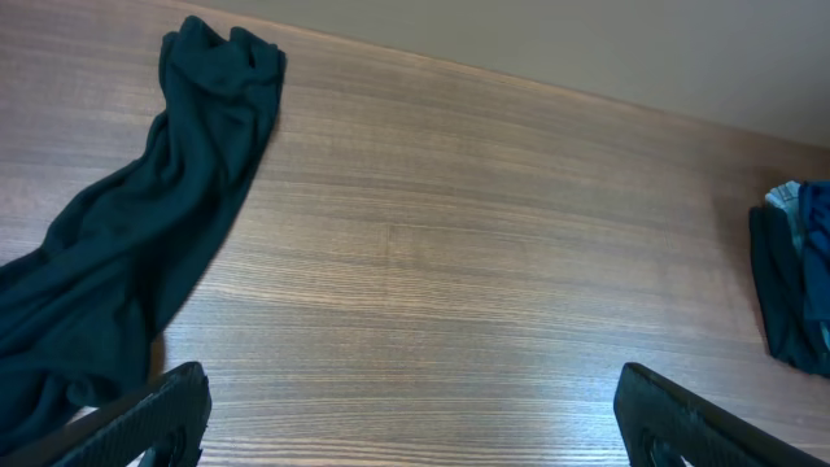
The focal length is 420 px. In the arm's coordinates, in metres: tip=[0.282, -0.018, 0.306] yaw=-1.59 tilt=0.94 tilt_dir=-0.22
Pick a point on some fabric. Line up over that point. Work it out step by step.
Fabric: pixel (94, 292)
Where the gripper would land: (321, 425)
Offset right in the image ≈ -0.191 m
Offset up in the image ≈ 0.092 m
Image right, in the arm's axes = (cos(yaw), sin(yaw)) = (cos(-1.59), sin(-1.59)) = (-0.019, -1.000)
Image up, in the arm's axes = (-sin(yaw), cos(yaw)) = (1.000, -0.019)
Move = offset right × image right + offset up × image up = -0.191 × (-0.019, -1.000) + 0.092 × (1.000, -0.019) = (0.096, 0.189) m
Target = tip + move = (0.282, -0.018) + (0.096, 0.189) = (0.378, 0.171) m
Distance to move = √(0.096² + 0.189²) = 0.212 m
Already lined up (within 0.02 m)? 0.212 ≥ 0.02, so no
